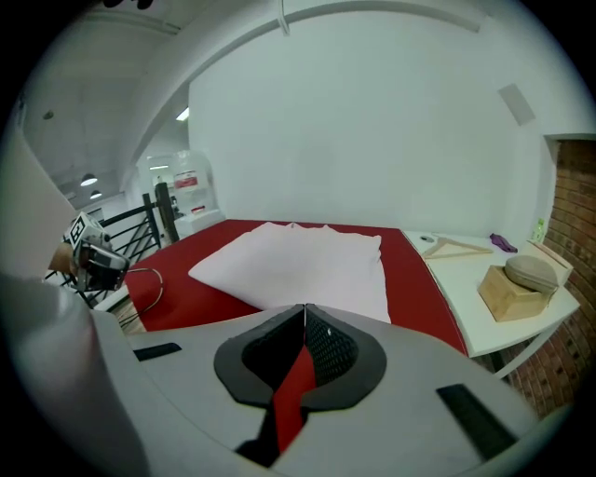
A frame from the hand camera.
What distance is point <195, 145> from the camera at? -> 35.0 inches
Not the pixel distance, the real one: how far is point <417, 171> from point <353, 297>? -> 25.9 inches
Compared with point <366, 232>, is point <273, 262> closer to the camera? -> Yes
